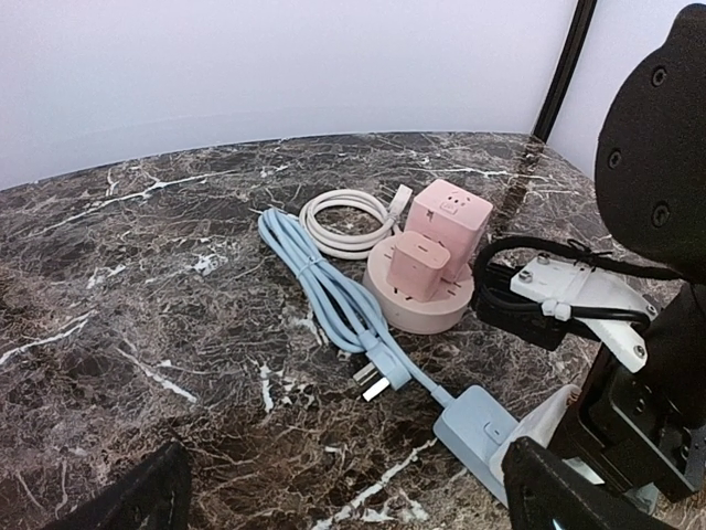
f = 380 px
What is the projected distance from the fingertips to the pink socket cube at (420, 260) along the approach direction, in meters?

About 0.198 meters.

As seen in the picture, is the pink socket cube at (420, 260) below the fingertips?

No.

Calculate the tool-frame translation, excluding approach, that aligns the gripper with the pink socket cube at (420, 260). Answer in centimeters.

You'd move 5.4 centimeters to the right and 2.3 centimeters down.

